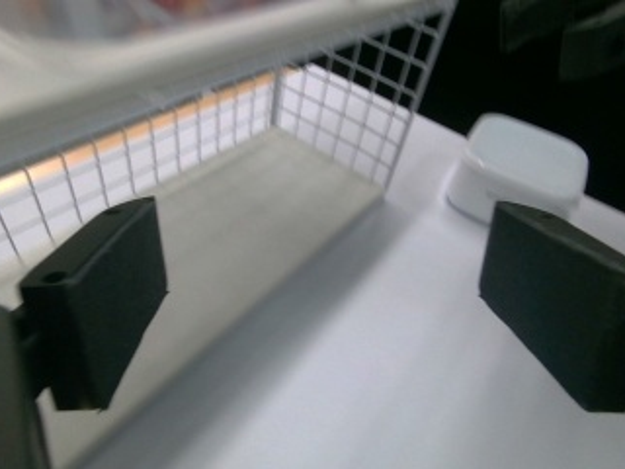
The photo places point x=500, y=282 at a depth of 10 centimeters.
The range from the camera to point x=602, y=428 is 30 centimeters.
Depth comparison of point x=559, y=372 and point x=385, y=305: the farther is point x=385, y=305.
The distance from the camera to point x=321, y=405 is 27 centimeters.
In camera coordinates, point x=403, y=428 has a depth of 27 centimeters.
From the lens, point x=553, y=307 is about 9 centimeters away.
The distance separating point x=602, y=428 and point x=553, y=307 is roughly 29 centimeters.
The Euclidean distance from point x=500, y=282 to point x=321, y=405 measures 20 centimeters.
